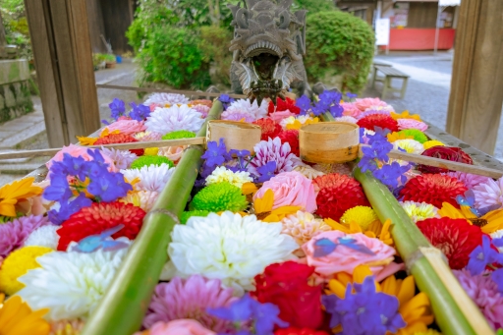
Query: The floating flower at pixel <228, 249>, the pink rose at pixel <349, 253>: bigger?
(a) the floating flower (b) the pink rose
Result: a
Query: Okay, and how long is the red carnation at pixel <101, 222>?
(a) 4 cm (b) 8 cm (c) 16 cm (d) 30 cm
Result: b
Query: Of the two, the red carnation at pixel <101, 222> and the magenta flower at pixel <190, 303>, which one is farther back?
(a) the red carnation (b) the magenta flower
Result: a
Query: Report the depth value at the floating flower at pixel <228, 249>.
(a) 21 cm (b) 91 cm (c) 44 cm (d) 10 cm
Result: c
